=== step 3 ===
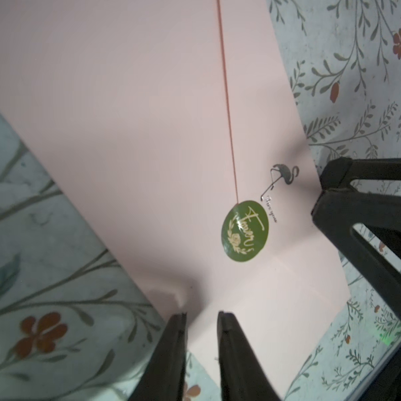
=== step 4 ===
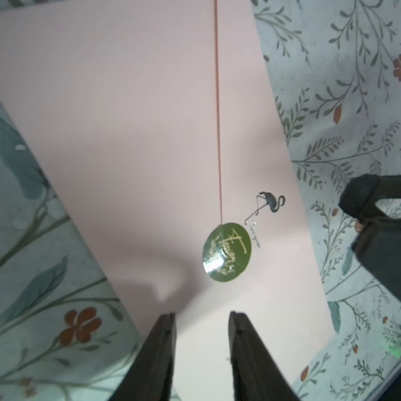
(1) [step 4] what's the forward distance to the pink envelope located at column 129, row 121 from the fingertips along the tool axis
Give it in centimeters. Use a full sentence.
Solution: Along the tool axis, the pink envelope located at column 129, row 121 sits beyond the tool tip by 2.4 cm.
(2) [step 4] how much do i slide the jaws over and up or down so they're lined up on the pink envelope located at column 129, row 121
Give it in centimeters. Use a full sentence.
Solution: In the plane perpendicular to the gripper's axis, the tool must move to align with the pink envelope located at column 129, row 121 by 2.9 cm to the left and 7.4 cm up.
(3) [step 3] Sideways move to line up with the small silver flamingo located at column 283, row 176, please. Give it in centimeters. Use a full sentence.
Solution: The TCP must translate sideways to align with the small silver flamingo located at column 283, row 176, by 3.8 cm to the right.
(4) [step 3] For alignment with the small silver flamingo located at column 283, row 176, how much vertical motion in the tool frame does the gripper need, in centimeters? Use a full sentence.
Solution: Measured in the wrist cam image, the small silver flamingo located at column 283, row 176's vertical distance from the end effector's aim line is 4.6 cm up.
